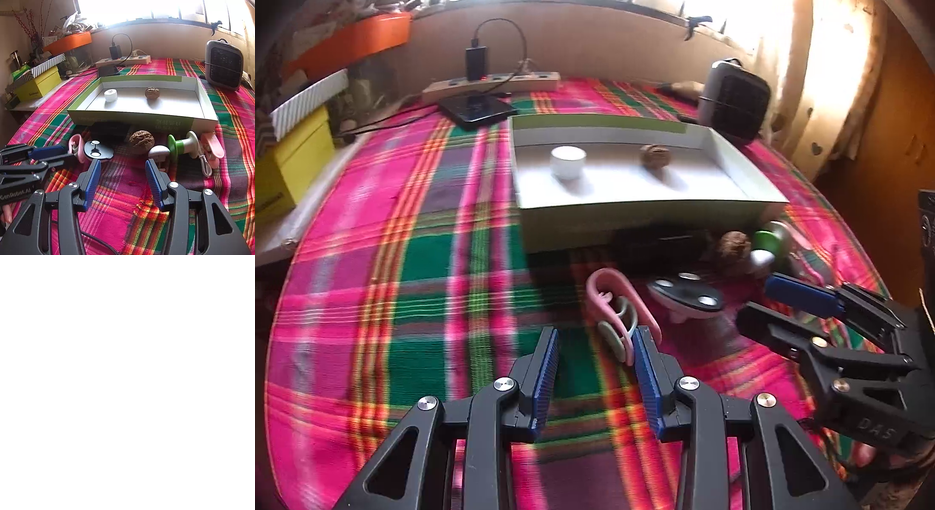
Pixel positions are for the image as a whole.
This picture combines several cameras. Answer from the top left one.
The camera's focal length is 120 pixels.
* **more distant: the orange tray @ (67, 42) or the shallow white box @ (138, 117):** orange tray
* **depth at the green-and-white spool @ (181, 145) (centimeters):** 12.3
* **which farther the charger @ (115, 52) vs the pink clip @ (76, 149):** charger
